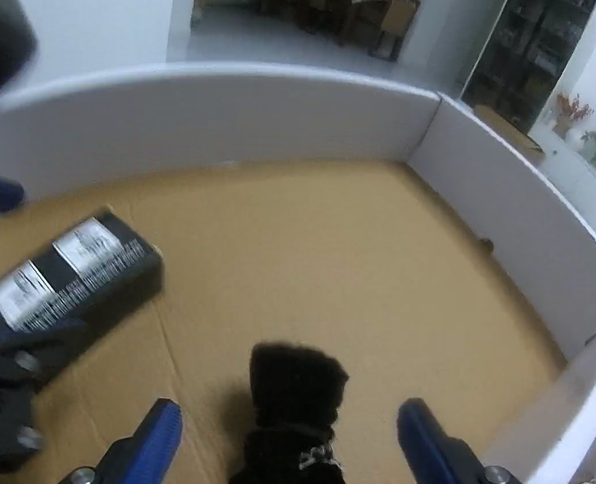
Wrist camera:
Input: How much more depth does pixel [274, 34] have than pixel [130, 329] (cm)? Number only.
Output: 284.9
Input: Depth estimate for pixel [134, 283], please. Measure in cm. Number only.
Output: 16.3
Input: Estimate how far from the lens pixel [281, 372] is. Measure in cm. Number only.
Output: 14.6
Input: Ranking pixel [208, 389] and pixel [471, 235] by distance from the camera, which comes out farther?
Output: pixel [471, 235]
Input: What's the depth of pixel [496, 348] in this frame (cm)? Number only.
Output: 23.6
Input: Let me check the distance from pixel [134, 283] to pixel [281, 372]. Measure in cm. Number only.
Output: 8.5
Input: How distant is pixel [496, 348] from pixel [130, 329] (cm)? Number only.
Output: 25.8
